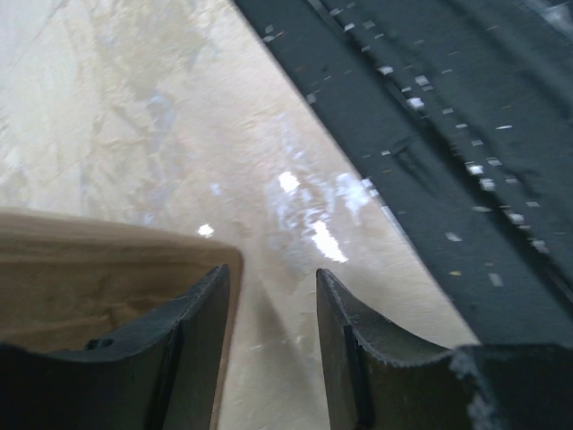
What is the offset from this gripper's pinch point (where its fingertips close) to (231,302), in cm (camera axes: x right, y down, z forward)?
(-2.5, 2.2, 4.4)

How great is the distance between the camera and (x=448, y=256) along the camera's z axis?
0.504 ft

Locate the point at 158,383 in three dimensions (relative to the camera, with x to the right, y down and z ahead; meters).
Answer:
(-0.025, 0.031, 0.066)

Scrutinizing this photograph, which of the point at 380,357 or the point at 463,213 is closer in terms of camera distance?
the point at 380,357

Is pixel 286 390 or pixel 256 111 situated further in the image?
pixel 256 111

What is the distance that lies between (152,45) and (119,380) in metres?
0.255

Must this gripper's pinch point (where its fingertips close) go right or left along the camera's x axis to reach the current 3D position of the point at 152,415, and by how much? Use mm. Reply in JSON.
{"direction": "left", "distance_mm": 18}

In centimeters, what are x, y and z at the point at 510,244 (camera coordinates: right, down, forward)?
(9.1, 1.1, 14.5)

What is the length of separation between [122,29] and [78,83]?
56 millimetres

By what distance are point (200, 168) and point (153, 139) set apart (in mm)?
47

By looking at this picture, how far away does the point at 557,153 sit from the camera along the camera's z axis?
139 mm

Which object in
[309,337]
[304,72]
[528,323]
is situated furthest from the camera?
[304,72]

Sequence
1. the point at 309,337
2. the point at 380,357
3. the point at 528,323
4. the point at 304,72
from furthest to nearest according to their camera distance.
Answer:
the point at 304,72, the point at 309,337, the point at 528,323, the point at 380,357

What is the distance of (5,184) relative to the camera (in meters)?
0.292

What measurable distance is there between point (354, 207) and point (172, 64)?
6.39 inches

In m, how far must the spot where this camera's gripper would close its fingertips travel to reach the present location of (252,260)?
0.045

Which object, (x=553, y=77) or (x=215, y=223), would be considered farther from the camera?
(x=215, y=223)

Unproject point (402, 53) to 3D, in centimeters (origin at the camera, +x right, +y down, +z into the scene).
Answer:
(5.4, -8.1, 17.0)

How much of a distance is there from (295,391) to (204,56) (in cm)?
20.6

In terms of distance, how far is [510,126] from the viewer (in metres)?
0.147

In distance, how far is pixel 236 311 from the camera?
0.626 ft

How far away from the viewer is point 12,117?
0.988 feet

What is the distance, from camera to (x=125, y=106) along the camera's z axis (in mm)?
248

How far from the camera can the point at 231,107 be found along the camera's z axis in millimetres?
211

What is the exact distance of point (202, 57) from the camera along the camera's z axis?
0.225m

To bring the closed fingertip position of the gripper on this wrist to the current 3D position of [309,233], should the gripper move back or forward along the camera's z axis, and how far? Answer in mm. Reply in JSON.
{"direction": "forward", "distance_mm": 32}
